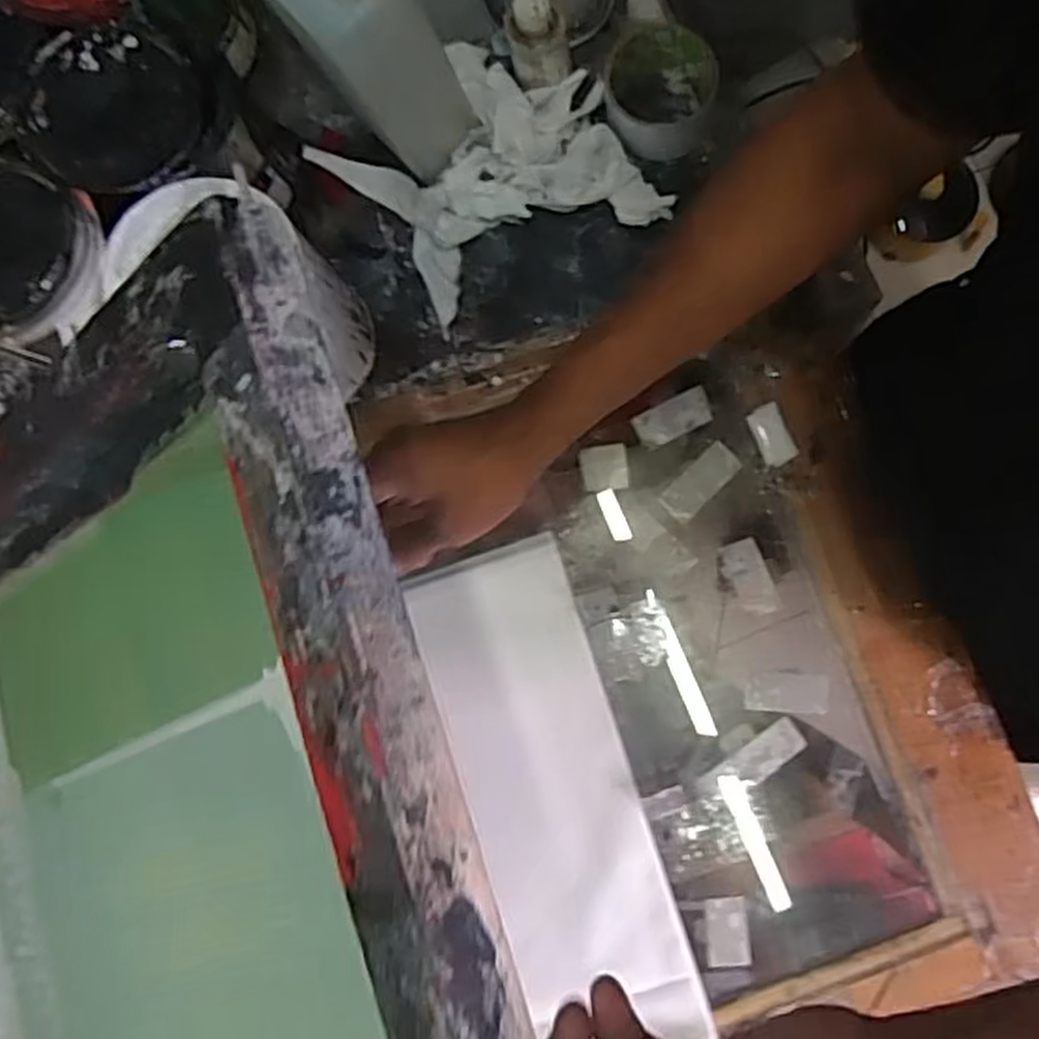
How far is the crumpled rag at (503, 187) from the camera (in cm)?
61.8
